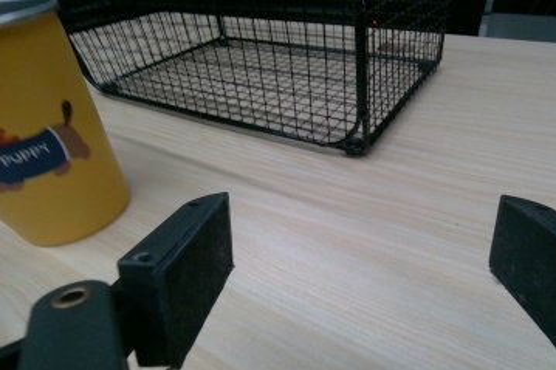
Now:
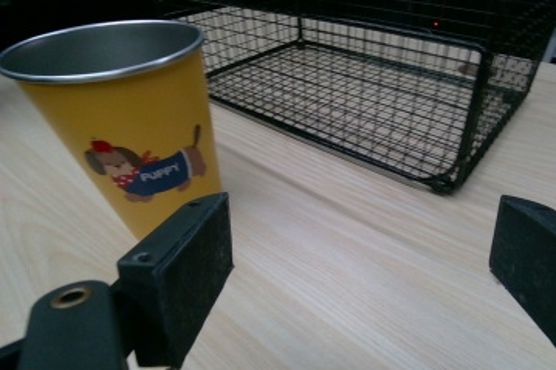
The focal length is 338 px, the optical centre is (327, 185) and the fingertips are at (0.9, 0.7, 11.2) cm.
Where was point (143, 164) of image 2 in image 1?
[1, 146]
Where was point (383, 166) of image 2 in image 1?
[295, 137]
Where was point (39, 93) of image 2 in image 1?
out of view
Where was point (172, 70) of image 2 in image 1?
[20, 35]
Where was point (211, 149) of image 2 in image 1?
[98, 133]
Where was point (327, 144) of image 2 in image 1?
[241, 125]
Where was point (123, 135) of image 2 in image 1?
out of view
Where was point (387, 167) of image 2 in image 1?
[299, 138]
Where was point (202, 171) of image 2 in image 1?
[84, 153]
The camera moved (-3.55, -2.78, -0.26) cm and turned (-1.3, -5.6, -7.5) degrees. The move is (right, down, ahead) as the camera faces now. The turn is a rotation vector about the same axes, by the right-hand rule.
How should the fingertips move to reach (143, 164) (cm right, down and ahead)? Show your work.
In image 1: (1, 146)
Lens distortion: small
With the camera's turn undone = (1, 146) rotated by (1.3, 5.6, 7.5) degrees = (66, 105)
Shift in x = 66 - 143 = -77 px
Pixels from centre = 66 - 327 = -261 px
Depth = (focal length * move right - pixels from centre * move ahead) / shift = (338 * (-3.55) - (-261) * (-0.26)) / (-77) = (-1199.9 - 67.86) / (-77) = -1267.76 / (-77) = 16.5 cm
Right of the camera = (x - centre x) * depth / focal length = (143 - 327) * 16.5 / 338 = -9.0 cm
Down from the camera = (y - centre y) * depth / focal length = (164 - 185) * 16.5 / 338 = -1.0 cm
From the fingertips = (right, down, depth) - fingertips = (-9.0, -1.0, 16.5) - (0.9, 0.7, 11.2) = (-9.9, -1.7, 5.3) cm
Would closing now pinch that exact spot? no
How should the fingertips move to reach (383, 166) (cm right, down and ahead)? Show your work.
In image 1: (295, 137)
Lens distortion: small
With the camera's turn undone = (295, 137) rotated by (1.3, 5.6, 7.5) degrees = (335, 128)
Shift in x = 335 - 383 = -48 px
Pixels from centre = 335 - 327 = 8 px
Depth = (focal length * move right - pixels from centre * move ahead) / shift = (338 * (-3.55) - 8 * (-0.26)) / (-48) = (-1199.9 - (-2.08)) / (-48) = -1197.82 / (-48) = 25.0 cm
Right of the camera = (x - centre x) * depth / focal length = (383 - 327) * 25.0 / 338 = 4.1 cm
Down from the camera = (y - centre y) * depth / focal length = (166 - 185) * 25.0 / 338 = -1.4 cm
From the fingertips = (right, down, depth) - fingertips = (4.1, -1.4, 25.0) - (0.9, 0.7, 11.2) = (3.2, -2.1, 13.8) cm
Would closing now pinch that exact spot? no
